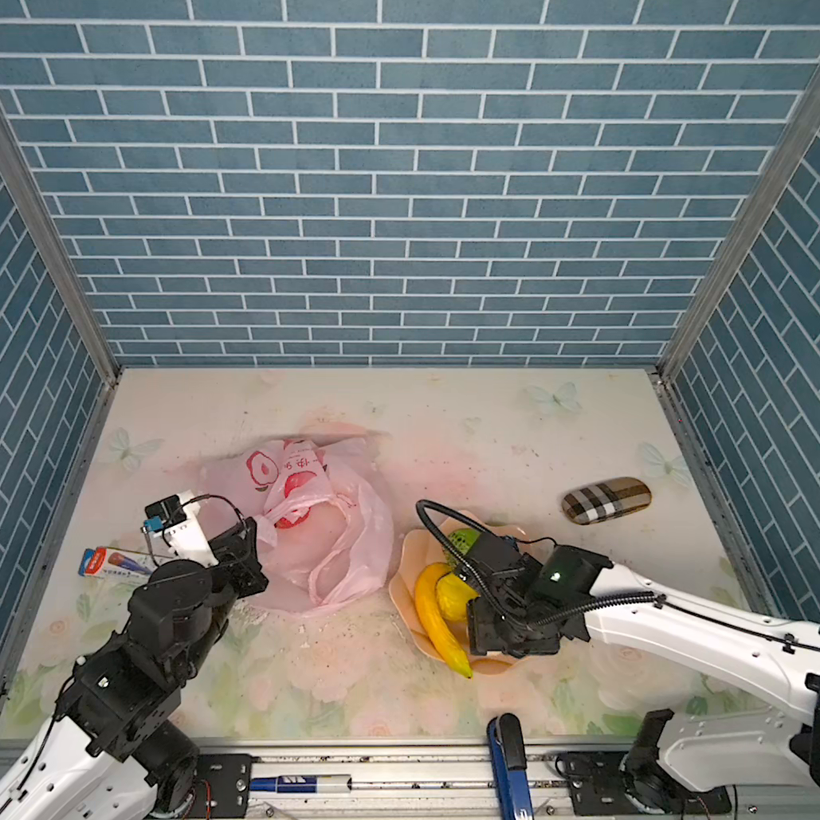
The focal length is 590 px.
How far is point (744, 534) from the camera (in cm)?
104.0
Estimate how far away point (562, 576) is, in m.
0.58
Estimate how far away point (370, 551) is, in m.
0.85
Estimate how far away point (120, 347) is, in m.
1.23
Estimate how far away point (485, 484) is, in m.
1.06
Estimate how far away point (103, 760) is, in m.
0.50
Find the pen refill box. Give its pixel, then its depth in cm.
(92, 560), 94.2 cm
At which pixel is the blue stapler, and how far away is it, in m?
(506, 730), 0.764 m
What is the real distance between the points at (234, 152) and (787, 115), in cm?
84.3
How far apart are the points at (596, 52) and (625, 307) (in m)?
0.49
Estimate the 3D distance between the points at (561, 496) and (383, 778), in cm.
53.0
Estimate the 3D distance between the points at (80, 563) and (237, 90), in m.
0.77
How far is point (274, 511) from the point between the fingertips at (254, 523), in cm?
11.7
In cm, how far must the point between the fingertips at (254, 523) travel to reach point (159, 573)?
20.4
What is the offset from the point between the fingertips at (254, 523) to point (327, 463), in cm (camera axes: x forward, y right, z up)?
19.1, 7.9, 6.2
